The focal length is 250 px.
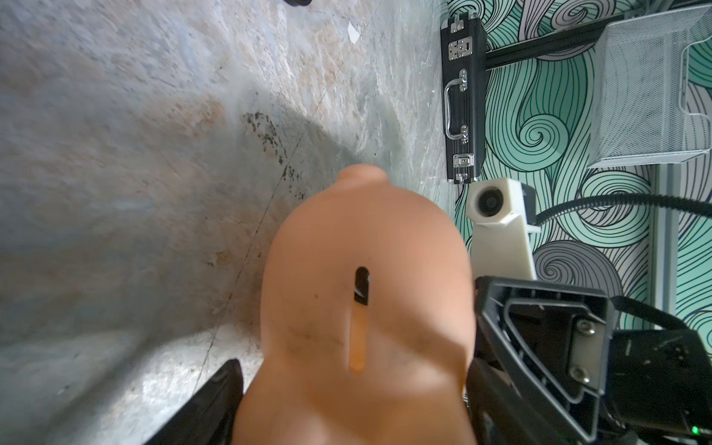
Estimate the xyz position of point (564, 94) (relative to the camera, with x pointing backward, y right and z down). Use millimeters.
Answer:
(-632, 544, -317)

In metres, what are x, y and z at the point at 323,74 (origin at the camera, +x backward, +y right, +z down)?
(-0.183, -0.020, -0.105)

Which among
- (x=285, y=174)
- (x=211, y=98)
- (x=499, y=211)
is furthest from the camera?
(x=499, y=211)

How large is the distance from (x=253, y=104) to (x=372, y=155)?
0.461 feet

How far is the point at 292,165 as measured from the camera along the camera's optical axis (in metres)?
0.159

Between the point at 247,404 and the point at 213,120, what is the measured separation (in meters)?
0.110

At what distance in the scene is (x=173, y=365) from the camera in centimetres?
10.4

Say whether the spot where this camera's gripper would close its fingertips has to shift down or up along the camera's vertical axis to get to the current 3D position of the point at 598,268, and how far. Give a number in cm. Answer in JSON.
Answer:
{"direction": "down", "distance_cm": 4.1}

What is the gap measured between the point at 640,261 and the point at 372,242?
807 millimetres

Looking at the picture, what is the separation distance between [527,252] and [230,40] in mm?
215

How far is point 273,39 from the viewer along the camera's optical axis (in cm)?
14.4

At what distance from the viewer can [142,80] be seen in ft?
0.305

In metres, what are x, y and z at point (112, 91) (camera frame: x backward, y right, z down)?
(-0.086, -0.083, -0.044)

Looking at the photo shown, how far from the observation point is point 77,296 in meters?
0.080

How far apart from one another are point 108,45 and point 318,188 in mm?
118

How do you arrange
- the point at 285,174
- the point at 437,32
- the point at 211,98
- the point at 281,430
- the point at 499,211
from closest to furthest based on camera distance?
the point at 281,430 → the point at 211,98 → the point at 285,174 → the point at 499,211 → the point at 437,32

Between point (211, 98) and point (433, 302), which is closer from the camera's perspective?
point (433, 302)

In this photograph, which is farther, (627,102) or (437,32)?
(627,102)

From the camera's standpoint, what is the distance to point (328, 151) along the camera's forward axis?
0.627 ft

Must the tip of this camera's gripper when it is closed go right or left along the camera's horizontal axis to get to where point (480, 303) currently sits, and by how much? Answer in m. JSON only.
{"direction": "right", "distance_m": 0.053}

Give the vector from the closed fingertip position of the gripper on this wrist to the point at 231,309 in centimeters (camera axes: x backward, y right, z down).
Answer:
(-3.0, -6.0, -1.2)

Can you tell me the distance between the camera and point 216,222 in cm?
11.8

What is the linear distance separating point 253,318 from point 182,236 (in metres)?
0.057

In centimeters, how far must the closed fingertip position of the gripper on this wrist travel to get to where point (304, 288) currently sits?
3.5

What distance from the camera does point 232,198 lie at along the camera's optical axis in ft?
0.409

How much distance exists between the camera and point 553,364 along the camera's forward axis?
0.398ft

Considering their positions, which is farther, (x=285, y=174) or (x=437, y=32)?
(x=437, y=32)
